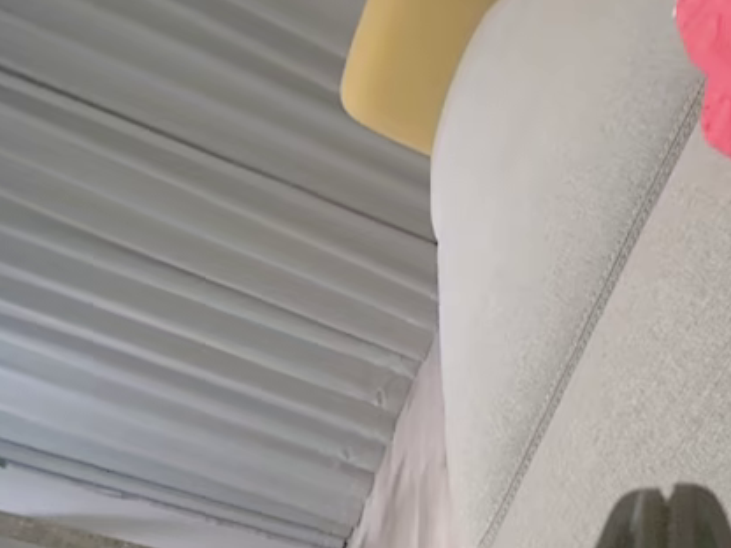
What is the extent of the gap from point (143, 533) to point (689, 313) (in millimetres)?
4022

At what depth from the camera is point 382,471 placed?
13.353 feet

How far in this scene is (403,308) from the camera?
404.8cm

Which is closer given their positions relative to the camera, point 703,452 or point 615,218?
point 703,452

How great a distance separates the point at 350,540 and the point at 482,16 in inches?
99.80

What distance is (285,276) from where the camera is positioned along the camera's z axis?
4053 mm

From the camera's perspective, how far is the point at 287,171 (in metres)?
3.967

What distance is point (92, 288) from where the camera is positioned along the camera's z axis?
4.108 meters

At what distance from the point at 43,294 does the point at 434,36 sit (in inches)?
82.65

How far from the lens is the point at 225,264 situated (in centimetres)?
406.2

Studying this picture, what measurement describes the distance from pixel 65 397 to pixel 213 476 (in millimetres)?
666

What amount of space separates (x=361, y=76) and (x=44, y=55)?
4.850 feet

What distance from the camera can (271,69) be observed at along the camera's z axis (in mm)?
3893

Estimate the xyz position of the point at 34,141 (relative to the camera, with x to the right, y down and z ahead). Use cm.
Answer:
(-120.0, -46.9, 400.2)

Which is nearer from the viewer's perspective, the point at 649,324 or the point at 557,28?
the point at 649,324

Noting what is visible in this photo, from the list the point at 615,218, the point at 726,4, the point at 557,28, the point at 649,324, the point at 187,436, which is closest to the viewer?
the point at 726,4

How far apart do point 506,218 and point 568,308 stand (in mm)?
229

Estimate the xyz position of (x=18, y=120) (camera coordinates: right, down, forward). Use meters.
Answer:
(-1.246, -0.543, 3.993)

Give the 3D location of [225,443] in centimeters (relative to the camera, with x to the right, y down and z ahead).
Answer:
(-61.4, 77.1, 422.7)

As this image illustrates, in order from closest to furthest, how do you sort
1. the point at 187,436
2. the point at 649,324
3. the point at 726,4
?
the point at 726,4 → the point at 649,324 → the point at 187,436

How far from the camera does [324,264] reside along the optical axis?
4.035 metres

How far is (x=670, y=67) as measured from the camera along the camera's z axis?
1.887 ft
